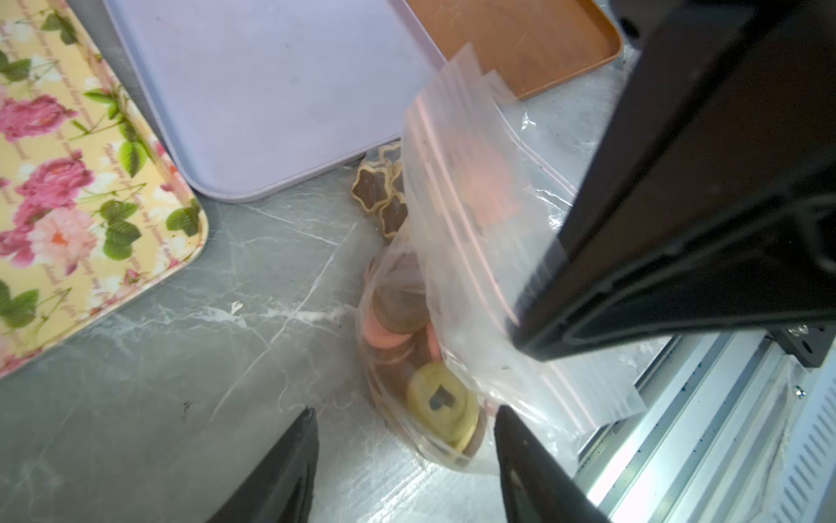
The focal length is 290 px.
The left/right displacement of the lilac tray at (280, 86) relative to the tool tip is 3.9 inches to the left.
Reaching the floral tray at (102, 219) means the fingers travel 7.1 inches to the left, 1.1 inches up and 4.0 inches forward.
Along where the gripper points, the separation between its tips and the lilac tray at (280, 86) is 7.7 inches.
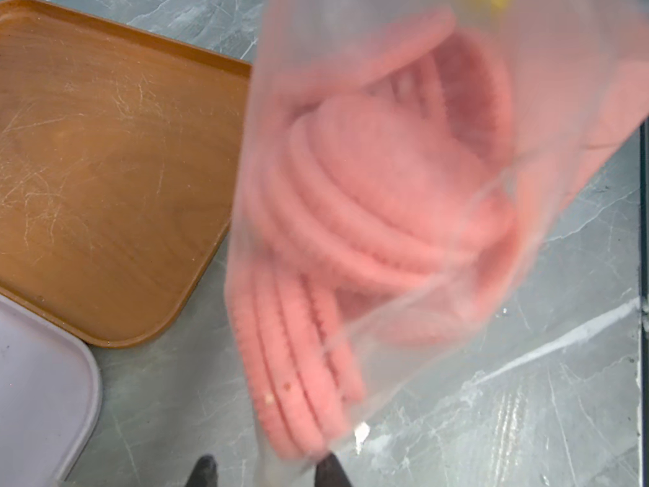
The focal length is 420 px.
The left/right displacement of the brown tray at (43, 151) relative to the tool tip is 6.4 inches to the left.
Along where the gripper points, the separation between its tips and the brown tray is 9.2 inches.
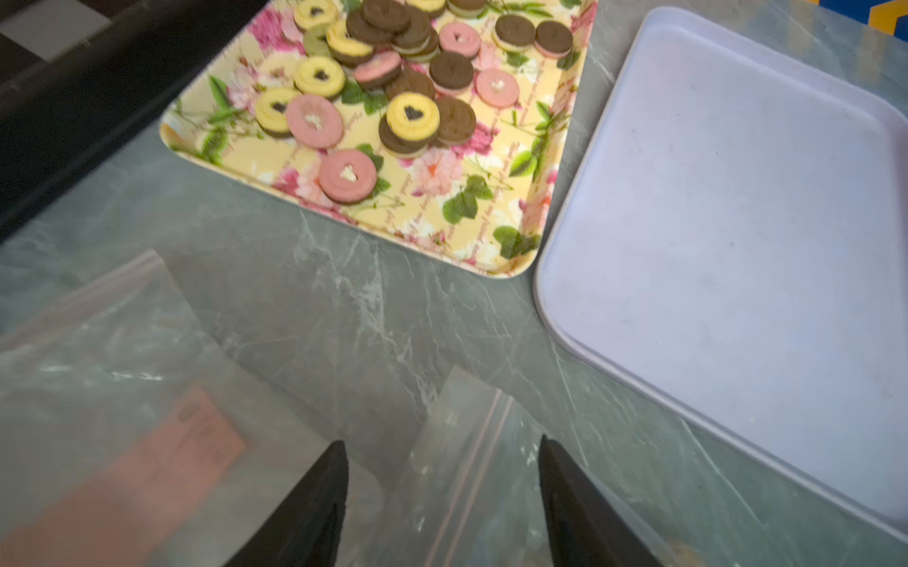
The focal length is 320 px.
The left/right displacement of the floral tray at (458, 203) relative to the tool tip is 0.3 inches to the right.
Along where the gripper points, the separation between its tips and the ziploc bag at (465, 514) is 0.6 inches.
